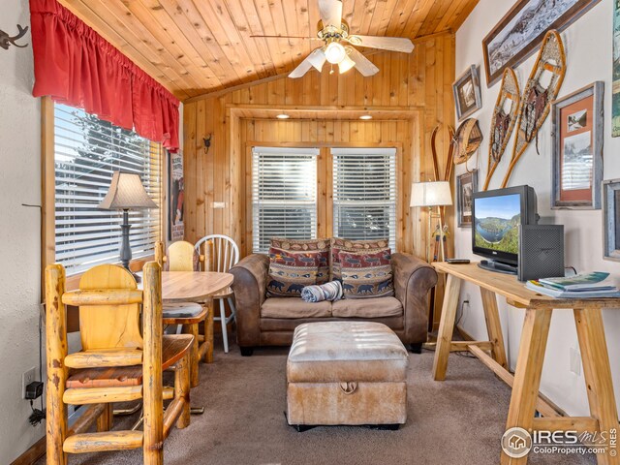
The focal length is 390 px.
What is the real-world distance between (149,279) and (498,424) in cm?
197

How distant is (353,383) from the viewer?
6.67 feet

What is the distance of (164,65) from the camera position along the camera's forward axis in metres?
3.17

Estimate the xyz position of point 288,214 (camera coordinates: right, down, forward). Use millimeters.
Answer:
(-243, -200, 4367)

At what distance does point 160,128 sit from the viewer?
3297 mm

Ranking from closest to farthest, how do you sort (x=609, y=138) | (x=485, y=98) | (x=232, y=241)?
(x=609, y=138) → (x=485, y=98) → (x=232, y=241)

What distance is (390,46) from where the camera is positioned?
8.21 ft

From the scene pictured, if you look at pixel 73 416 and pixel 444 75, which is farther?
pixel 444 75

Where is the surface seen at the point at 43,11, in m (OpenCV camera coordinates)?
(-1.32, -1.10, 1.94)

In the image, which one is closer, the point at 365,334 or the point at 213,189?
the point at 365,334

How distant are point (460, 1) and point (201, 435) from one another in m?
3.75

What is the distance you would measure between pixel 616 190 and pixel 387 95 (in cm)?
262

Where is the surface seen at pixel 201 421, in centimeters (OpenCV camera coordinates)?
(-61, 106, 220)

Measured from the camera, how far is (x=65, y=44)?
6.74ft

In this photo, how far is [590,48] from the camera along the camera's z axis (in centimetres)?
197

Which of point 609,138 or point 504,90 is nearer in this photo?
point 609,138

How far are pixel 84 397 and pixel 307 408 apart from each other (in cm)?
104

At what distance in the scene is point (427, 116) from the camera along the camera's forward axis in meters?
4.00

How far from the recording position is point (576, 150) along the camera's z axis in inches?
80.7

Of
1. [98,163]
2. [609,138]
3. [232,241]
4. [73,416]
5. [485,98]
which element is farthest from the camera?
[232,241]

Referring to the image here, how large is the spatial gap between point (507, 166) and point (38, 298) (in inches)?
119

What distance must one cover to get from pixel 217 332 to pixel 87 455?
6.56 feet

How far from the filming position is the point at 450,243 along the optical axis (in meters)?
3.96
